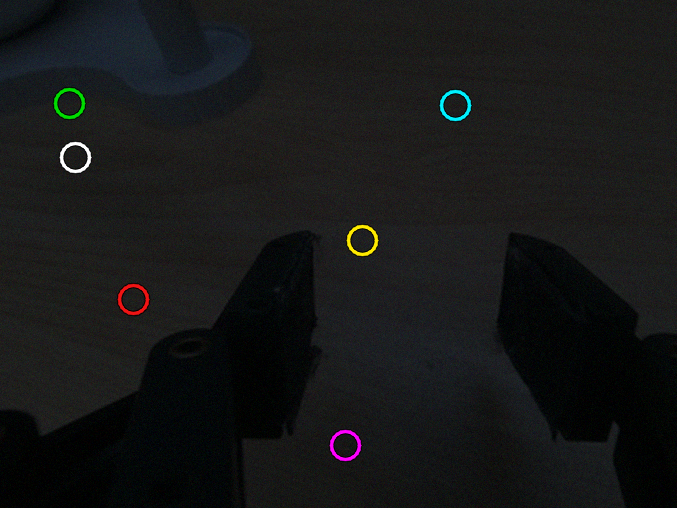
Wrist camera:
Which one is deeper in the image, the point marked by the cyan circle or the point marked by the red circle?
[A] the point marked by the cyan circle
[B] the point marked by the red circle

A

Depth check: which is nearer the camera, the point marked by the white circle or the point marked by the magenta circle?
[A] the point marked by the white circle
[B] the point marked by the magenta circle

B

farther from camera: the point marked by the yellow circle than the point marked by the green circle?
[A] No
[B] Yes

A

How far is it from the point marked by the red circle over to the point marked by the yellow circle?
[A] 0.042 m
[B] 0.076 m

B

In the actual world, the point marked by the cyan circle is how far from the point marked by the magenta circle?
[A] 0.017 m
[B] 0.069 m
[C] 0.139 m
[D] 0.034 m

C

